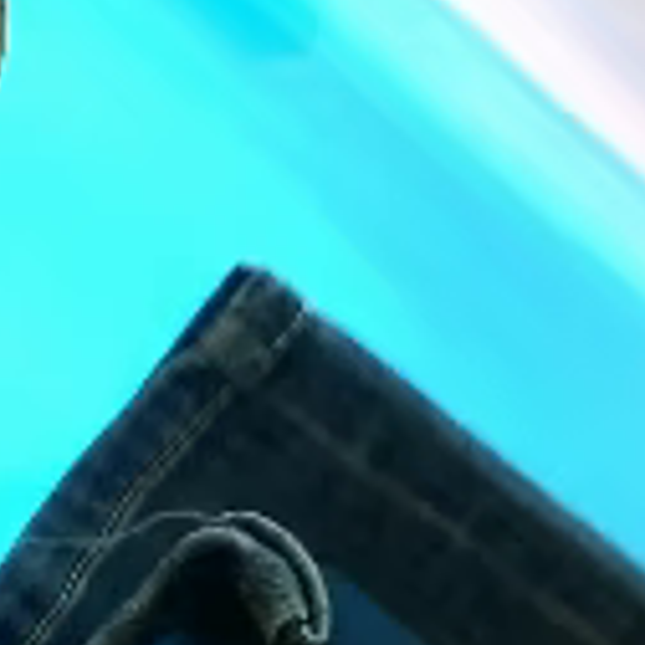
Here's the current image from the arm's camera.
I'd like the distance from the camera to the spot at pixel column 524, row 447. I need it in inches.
Roughly 14.7 in

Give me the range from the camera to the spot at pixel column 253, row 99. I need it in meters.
Roughly 0.357 m

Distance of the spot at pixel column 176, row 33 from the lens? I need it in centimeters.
Roughly 35.2 cm

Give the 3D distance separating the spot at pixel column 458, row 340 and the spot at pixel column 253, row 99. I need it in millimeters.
Roughly 93 mm

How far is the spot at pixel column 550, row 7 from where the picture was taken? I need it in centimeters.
Roughly 39.3 cm

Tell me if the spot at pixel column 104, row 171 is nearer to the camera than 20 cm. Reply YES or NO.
NO

